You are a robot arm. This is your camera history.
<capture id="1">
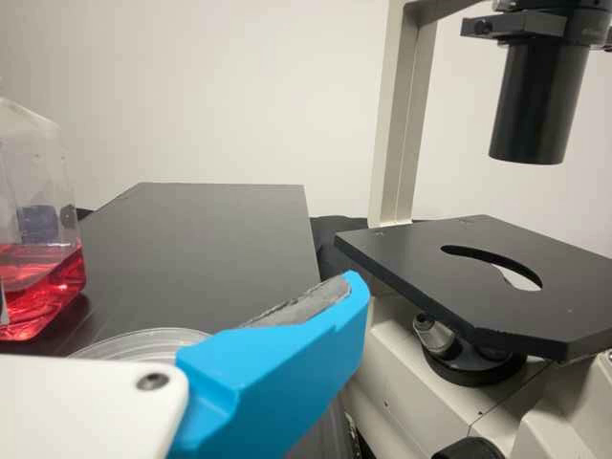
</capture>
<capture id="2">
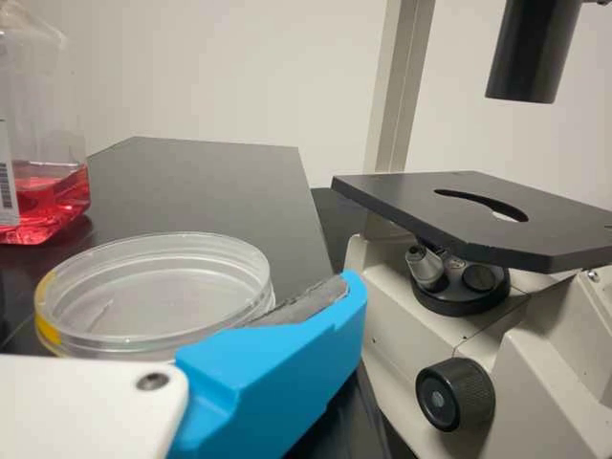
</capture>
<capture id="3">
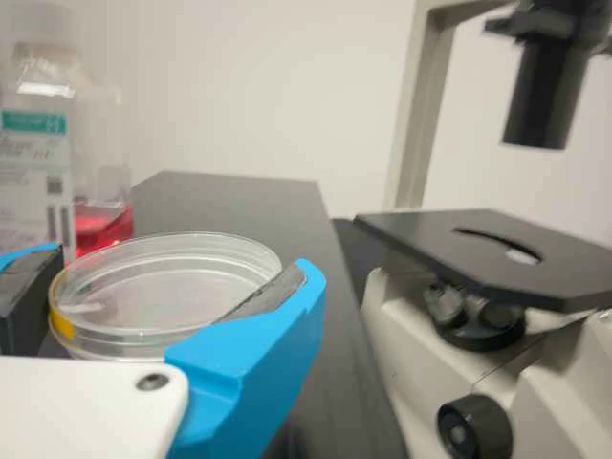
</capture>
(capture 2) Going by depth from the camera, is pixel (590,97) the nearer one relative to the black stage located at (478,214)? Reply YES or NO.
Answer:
NO.
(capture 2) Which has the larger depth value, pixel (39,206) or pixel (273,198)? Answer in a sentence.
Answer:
Pixel (273,198) is deeper.
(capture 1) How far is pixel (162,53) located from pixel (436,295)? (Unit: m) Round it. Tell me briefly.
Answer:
Estimated: 0.85 meters.
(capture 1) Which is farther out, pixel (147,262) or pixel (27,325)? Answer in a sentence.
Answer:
Pixel (147,262) is deeper.
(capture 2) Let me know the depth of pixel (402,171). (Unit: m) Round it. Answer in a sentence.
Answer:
I'd estimate 0.45 meters.
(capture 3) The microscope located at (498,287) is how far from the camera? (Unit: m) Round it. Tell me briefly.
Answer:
Roughly 0.26 meters from the viewpoint.
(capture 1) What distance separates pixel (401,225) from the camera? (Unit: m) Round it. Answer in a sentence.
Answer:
It's about 0.39 meters away.
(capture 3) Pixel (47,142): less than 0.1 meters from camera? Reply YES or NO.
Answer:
NO.
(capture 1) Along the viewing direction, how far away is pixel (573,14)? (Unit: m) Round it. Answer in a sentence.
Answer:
I'd say 0.24 meters.
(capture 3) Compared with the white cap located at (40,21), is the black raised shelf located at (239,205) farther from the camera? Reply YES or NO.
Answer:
YES.
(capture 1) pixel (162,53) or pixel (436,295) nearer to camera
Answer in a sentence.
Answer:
I'd say pixel (436,295).
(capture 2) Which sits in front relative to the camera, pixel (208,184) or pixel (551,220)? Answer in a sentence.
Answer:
That's pixel (551,220).
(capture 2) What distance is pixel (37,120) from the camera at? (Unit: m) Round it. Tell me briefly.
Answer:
0.24 meters, roughly.
